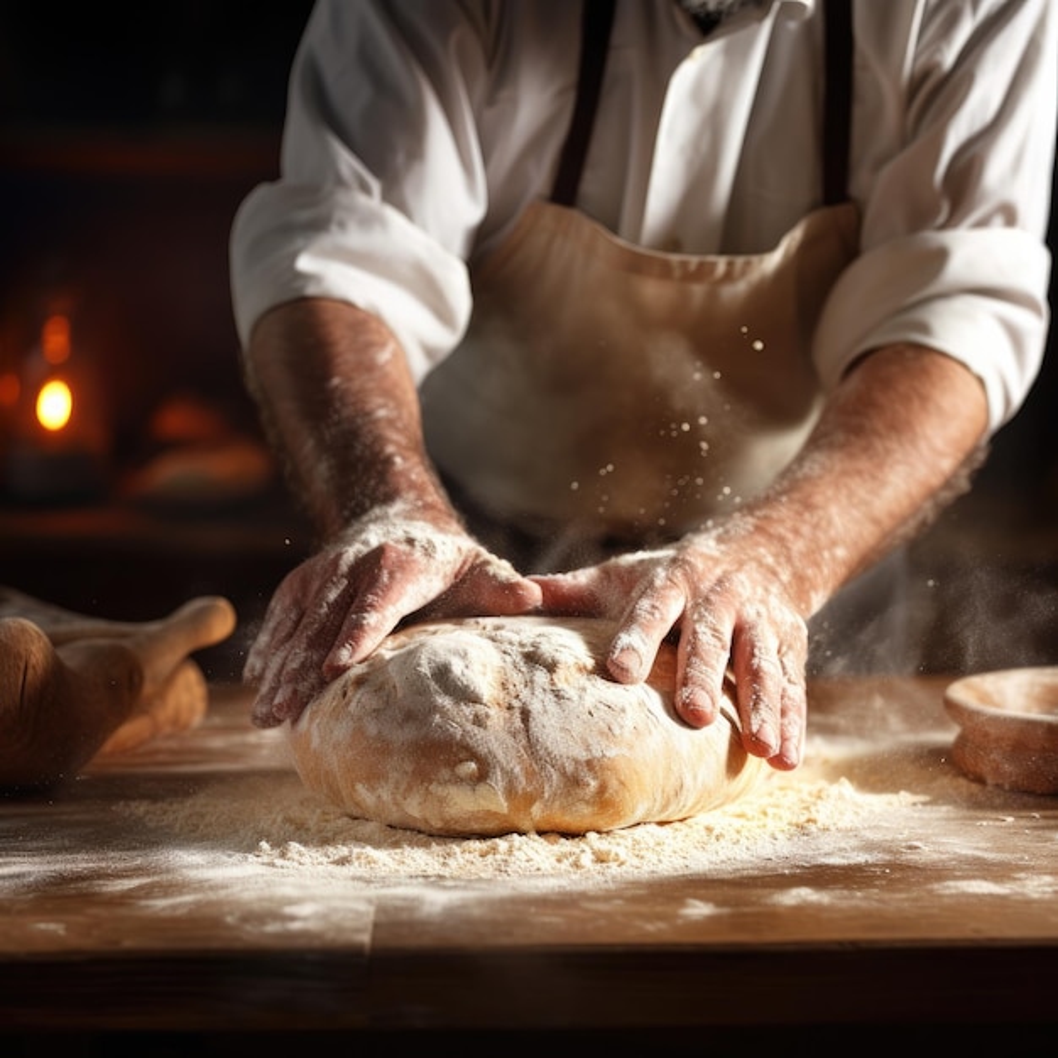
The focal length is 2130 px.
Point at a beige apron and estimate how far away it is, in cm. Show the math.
Location: (632, 376)
Edges: (430, 443), (852, 254)
Apparent size = sqrt((852 - 430)**2 + (443 - 254)**2) = 462 px
True size ~ 33.5 cm
Distance from the camera = focal length * true size / apparent size = 2130 * 33.5 / 462 = 154.4 cm
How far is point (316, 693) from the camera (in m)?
1.179
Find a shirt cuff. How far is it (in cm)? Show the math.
Location: (947, 308)
Edges: (823, 308), (1048, 310)
Apparent size = sqrt((1048 - 823)**2 + (310 - 308)**2) = 225 px
True size ~ 15.1 cm
Distance from the camera = focal length * true size / apparent size = 2130 * 15.1 / 225 = 142.9 cm
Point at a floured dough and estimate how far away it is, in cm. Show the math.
Location: (514, 736)
Edges: (298, 722), (764, 766)
Apparent size = sqrt((764 - 298)**2 + (766 - 722)**2) = 468 px
True size ~ 24.4 cm
Distance from the camera = focal length * true size / apparent size = 2130 * 24.4 / 468 = 111.1 cm
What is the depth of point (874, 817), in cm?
116.7
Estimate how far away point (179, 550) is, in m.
1.983
